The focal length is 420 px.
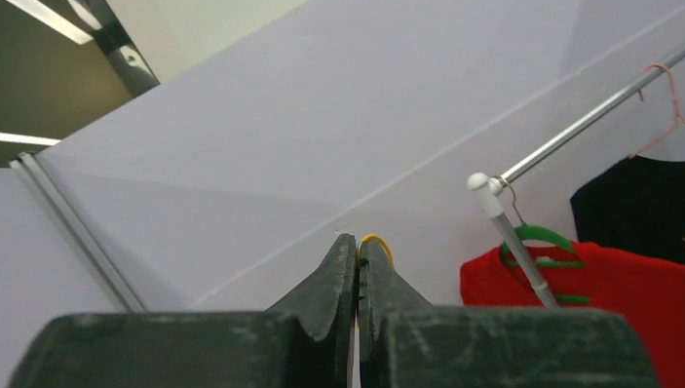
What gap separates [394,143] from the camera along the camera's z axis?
762 millimetres

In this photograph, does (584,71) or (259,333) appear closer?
(259,333)

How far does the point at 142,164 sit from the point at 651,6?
99.1 cm

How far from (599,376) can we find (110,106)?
0.900 meters

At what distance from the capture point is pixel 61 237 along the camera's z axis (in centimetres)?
69.9

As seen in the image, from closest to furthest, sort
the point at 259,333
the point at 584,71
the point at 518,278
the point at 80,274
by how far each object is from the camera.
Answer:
the point at 259,333
the point at 518,278
the point at 80,274
the point at 584,71

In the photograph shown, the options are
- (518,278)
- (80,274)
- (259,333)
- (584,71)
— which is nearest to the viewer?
(259,333)

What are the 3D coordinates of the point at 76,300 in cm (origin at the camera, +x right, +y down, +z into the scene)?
(-43.4, 17.4, 70.4)

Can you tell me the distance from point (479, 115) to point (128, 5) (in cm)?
68.2

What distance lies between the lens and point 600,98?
78.8cm

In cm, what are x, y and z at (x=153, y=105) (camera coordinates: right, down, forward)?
(-31.7, -14.9, 72.1)

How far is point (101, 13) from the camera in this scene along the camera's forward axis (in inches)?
30.84

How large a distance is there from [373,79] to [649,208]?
0.523 meters

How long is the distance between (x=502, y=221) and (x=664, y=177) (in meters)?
0.320

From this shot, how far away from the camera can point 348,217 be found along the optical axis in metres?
0.762

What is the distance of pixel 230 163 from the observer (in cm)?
73.8

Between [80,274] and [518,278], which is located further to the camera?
[80,274]

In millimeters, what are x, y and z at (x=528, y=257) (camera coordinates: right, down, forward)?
(264, 90, 583)

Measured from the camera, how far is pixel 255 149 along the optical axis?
0.740 meters

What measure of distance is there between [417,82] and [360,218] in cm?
26.8

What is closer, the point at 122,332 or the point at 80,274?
the point at 122,332

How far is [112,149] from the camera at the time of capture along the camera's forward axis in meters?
0.719

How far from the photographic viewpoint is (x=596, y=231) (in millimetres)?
758
